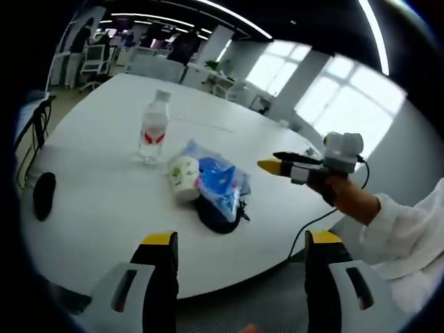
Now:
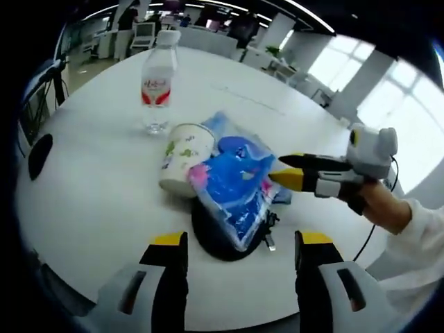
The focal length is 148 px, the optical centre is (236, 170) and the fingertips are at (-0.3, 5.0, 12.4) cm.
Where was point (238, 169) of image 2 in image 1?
[216, 178]
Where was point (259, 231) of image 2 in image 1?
[237, 212]
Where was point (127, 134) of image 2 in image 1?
[124, 166]
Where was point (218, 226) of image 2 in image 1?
[216, 210]
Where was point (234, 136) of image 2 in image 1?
[204, 157]
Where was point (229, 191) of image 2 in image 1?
[217, 190]
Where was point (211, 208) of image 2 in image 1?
[212, 199]
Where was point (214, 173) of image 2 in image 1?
[205, 182]
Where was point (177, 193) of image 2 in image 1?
[185, 199]
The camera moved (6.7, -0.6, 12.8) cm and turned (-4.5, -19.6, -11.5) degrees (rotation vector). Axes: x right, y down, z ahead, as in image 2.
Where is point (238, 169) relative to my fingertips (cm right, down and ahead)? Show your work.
Same point in image 1: (216, 178)
Lens distortion: small
Without the rotation = (216, 178) rotated by (4.5, 19.6, 11.5) degrees = (267, 167)
Shift in x = 267 − 238 = 29 px
Pixels from centre = 267 − 236 = 31 px
Depth = (focal length × move right − pixels from centre × move ahead) / shift = (148 × 6.7 − 31 × 12.8) / 29 = (991.6 − 396.8) / 29 = 594.8 / 29 = 20.5 cm
Right of the camera = (x − centre x) × depth / focal length = (238 − 236) × 20.5 / 148 = 0.3 cm
Down from the camera = (y − centre y) × depth / focal length = (169 − 170) × 20.5 / 148 = -0.1 cm
Offset = (right, down, depth) − fingertips = (0.3, -0.1, 20.5) − (-0.3, 5.0, 12.4) = (0.6, -5.1, 8.1) cm
Would the fingertips close on that exact spot? no
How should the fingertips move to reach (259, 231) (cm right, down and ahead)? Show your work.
Same point in image 1: (237, 212)
Lens distortion: too large to triangulate
Estimated depth ≈ 19.0 cm
Right of the camera ≈ 3.1 cm
Down from the camera ≈ 8.3 cm
Offset = (right, down, depth) − fingertips = (3.1, 8.3, 19.0) − (-0.3, 5.0, 12.4) = (3.4, 3.3, 6.6) cm
Would the fingertips close on that exact spot? no
